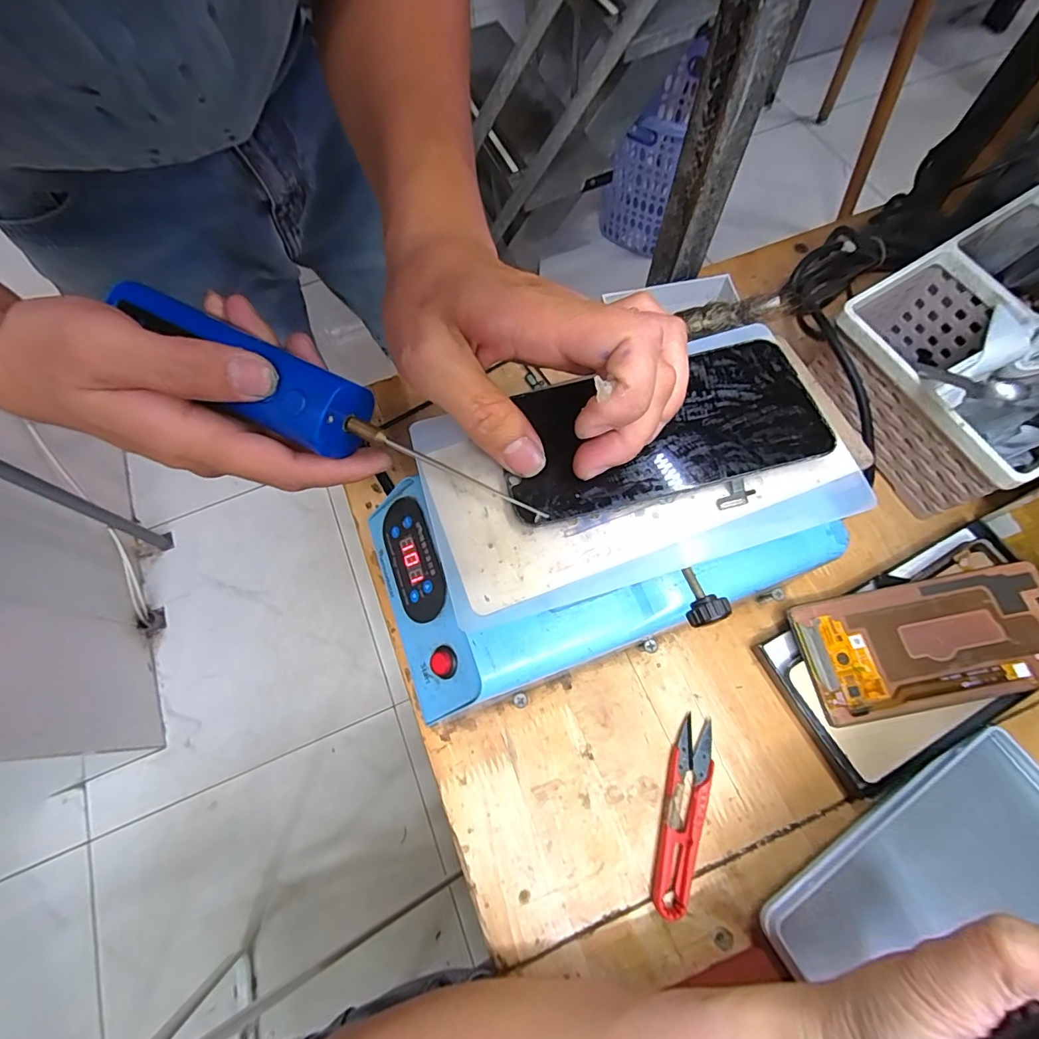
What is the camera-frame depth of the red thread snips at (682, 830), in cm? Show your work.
Opposite edges: (691, 713), (662, 917)
True span parallel to the image plane ≈ 11.8 cm
Span in pixels = √((691 − 662)² + (917 − 713)²) = 206 px
Focal length ≈ 490 px
Distance = focal length × true span ÷ span in pixels = 490 × 11.8 ÷ 206 = 28.1 cm
